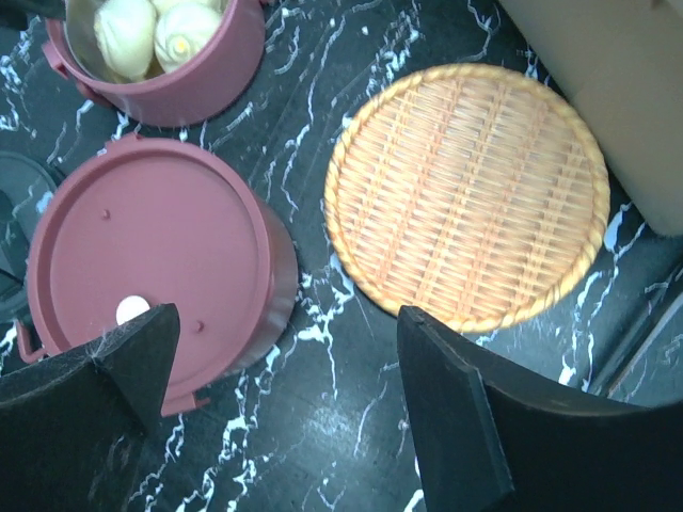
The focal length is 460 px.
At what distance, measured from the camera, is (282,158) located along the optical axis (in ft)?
1.15

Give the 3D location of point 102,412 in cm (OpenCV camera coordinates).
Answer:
(-4.9, 3.2, 9.1)

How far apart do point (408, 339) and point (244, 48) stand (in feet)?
0.91

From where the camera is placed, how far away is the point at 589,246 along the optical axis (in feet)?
0.96

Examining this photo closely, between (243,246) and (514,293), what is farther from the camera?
(514,293)

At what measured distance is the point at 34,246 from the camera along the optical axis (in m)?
0.26

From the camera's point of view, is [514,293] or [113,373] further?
[514,293]

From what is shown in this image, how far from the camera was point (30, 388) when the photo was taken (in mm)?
75

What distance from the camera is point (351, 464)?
1.033 ft

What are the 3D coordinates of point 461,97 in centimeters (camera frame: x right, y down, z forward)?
(8.1, -10.7, 32.0)

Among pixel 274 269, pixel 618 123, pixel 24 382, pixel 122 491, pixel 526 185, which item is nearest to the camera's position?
pixel 24 382

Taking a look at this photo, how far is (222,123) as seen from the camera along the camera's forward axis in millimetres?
358

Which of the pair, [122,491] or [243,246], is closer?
[122,491]

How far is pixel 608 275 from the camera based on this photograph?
313 millimetres

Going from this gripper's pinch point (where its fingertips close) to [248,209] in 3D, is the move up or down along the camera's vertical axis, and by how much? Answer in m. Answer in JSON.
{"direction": "up", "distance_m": 0.044}

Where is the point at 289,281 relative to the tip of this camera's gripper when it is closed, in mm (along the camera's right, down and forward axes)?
(-13, -4, 134)

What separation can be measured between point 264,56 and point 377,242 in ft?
0.58

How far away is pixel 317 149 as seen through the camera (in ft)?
1.14

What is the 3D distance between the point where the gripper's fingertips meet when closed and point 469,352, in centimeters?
6.5

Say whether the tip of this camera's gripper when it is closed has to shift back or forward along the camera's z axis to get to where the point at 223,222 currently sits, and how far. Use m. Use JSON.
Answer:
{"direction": "forward", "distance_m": 0.103}

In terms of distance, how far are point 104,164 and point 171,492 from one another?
23.6 centimetres

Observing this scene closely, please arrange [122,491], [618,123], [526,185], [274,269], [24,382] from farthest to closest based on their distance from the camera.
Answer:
[526,185] → [618,123] → [274,269] → [122,491] → [24,382]

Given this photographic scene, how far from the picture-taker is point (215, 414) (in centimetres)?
33.0

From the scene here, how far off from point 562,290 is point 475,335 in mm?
61

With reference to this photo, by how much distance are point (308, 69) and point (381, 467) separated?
11.58 inches

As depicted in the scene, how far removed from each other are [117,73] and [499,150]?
0.928 feet

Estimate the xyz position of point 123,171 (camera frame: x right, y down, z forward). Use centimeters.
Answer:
(-12.8, -5.0, 26.2)
